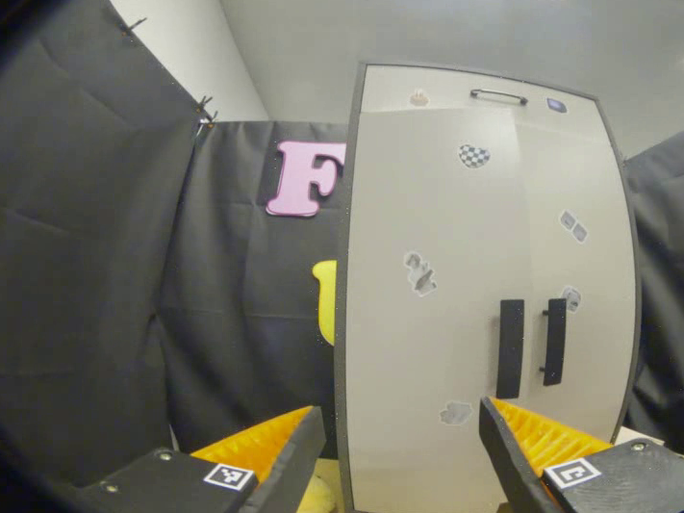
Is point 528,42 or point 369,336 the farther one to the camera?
point 528,42

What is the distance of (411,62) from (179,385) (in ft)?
3.93

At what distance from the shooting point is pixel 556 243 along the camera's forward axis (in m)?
0.43

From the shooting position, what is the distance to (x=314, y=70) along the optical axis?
2219 mm

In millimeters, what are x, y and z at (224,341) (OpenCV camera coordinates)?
(-386, 304, 910)

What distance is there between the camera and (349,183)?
0.49m

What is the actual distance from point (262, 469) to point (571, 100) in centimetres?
81.2

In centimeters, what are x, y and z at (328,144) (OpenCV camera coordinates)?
(-6.7, -50.7, 116.6)

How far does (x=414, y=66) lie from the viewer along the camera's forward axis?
0.52 m

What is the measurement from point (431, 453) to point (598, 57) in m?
2.87

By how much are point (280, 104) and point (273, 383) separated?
2.92m

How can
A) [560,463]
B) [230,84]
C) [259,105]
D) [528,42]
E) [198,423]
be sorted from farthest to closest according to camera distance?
[259,105] > [230,84] > [528,42] > [198,423] > [560,463]

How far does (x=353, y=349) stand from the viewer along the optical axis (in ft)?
1.46

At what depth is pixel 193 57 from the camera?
1409 mm

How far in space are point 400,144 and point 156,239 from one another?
2.798 feet

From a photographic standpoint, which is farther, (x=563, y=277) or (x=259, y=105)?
(x=259, y=105)

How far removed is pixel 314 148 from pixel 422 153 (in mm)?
779

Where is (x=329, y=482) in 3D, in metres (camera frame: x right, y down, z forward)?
(-0.071, 0.719, 0.646)

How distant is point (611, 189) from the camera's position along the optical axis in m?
0.42

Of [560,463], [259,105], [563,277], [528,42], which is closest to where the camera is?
[560,463]

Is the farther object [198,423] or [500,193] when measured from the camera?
[198,423]

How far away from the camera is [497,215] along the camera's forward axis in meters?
0.44

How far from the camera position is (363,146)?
1.640 feet
